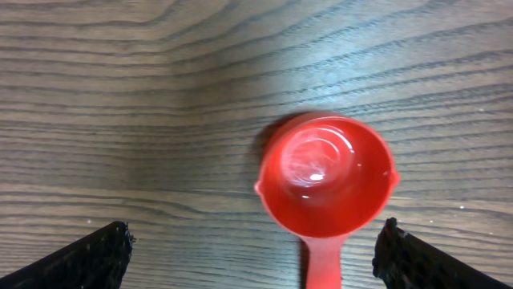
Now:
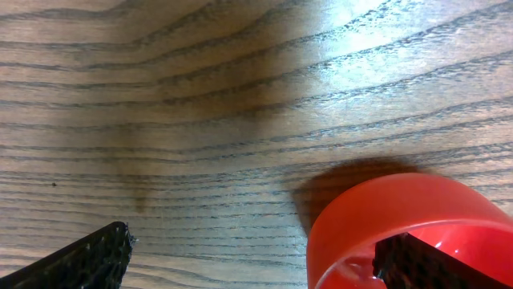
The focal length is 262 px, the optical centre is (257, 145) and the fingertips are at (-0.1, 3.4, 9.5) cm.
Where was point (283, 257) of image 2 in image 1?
[248, 190]
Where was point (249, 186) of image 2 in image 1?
[226, 133]
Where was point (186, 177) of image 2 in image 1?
[184, 127]
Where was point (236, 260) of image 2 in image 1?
[216, 193]
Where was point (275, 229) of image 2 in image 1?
[243, 166]
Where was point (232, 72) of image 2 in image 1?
[218, 58]
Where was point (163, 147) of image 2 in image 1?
[172, 105]
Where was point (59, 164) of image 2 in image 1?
[100, 118]
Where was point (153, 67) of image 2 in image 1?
[170, 54]
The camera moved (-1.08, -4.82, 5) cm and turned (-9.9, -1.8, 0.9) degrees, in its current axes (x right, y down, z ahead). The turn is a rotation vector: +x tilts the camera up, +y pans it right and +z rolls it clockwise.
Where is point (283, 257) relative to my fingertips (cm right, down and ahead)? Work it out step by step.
Same point in image 1: (248, 190)
Lens distortion: small
Without the rotation = (248, 190) rotated by (9.9, 1.8, -0.9) degrees = (257, 144)
Disparity in y = 144 − 257 = -113 px
Pixels from centre = 144 − 145 = -1 px
Depth = (focal length × move down − pixels from centre × move ahead) ÷ disparity = (262 × (-4.82) − (-1) × 5) ÷ (-113) = (-1262.84 − (-5)) ÷ (-113) = -1257.84 ÷ (-113) = 11.1 cm
Right of the camera = (x − centre x) × depth ÷ focal length = (283 − 257) × 11.1 ÷ 262 = 1.1 cm
Down from the camera = (y − centre y) × depth ÷ focal length = (257 − 145) × 11.1 ÷ 262 = 4.7 cm
From the fingertips = (right, down, depth) − fingertips = (1.1, 4.7, 11.1) − (-0.1, 3.4, 9.5) = (1.2, 1.3, 1.6) cm
Between the fingers? no
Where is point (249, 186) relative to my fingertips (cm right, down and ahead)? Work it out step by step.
Same point in image 1: (226, 133)
Lens distortion: small
Without the rotation = (226, 133) rotated by (9.9, 1.8, -0.9) degrees = (233, 87)
Disparity in y = 87 − 186 = -99 px
Pixels from centre = 87 − 145 = -58 px
Depth = (focal length × move down − pixels from centre × move ahead) ÷ disparity = (262 × (-4.82) − (-58) × 5) ÷ (-99) = (-1262.84 − (-290)) ÷ (-99) = -972.84 ÷ (-99) = 9.8 cm
Right of the camera = (x − centre x) × depth ÷ focal length = (249 − 257) × 9.8 ÷ 262 = -0.3 cm
Down from the camera = (y − centre y) × depth ÷ focal length = (186 − 145) × 9.8 ÷ 262 = 1.5 cm
From the fingertips = (right, down, depth) − fingertips = (-0.3, 1.5, 9.8) − (-0.1, 3.4, 9.5) = (-0.2, -1.9, 0.3) cm
Between the fingers? maybe
